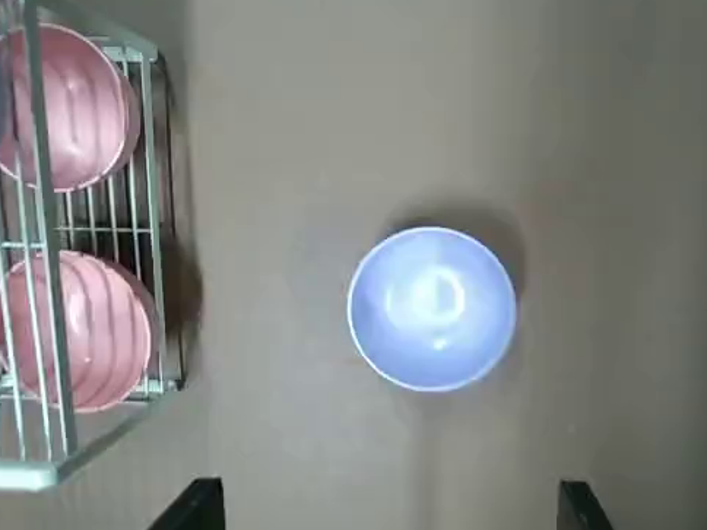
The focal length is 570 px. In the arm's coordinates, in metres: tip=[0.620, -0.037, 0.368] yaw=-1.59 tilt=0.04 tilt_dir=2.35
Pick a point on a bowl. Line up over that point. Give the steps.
Bowl: at (431, 307)
Spot straight below the gripper: (433, 300)
Error right in the picture ≈ -0.002 m
Error up in the picture ≈ -0.006 m
Picture right, in the arm's axes = (cos(yaw), sin(yaw)) = (cos(-1.59), sin(-1.59)) = (-0.019, -1.000)
Picture up, in the arm's axes = (-sin(yaw), cos(yaw)) = (1.000, -0.019)
Move = error right × picture right + error up × picture up = -0.002 × (-0.019, -1.000) + (-0.006) × (1.000, -0.019) = (-0.006, 0.002) m
Target = tip + move = (0.620, -0.037) + (-0.006, 0.002) = (0.614, -0.035) m
Distance to move = √((-0.006)² + 0.002²) = 0.006 m
Lined up already (within 0.02 m)? 0.006 < 0.02, so yes
